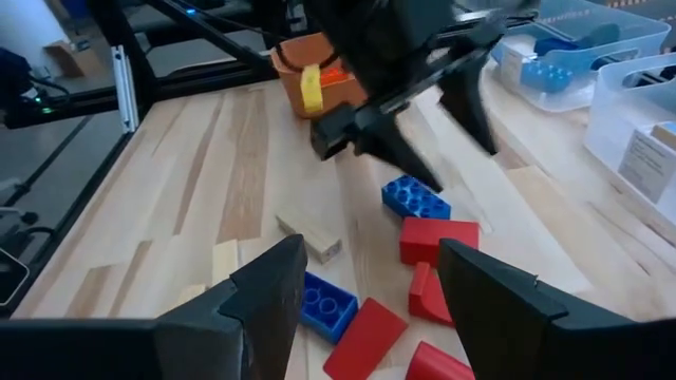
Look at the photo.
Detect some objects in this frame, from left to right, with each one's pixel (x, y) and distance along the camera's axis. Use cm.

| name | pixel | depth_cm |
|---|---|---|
| light wooden block | [225, 255] | 31.6 |
| light wooden block | [320, 243] | 31.0 |
| blue toy brick | [327, 309] | 25.9 |
| red toy block | [375, 328] | 23.9 |
| red toy block | [419, 239] | 27.9 |
| red toy block | [427, 300] | 24.9 |
| blue toy brick | [538, 75] | 43.5 |
| blue toy brick | [543, 46] | 54.4 |
| clear plastic bin | [562, 53] | 39.4 |
| clear plastic bin | [619, 109] | 36.9 |

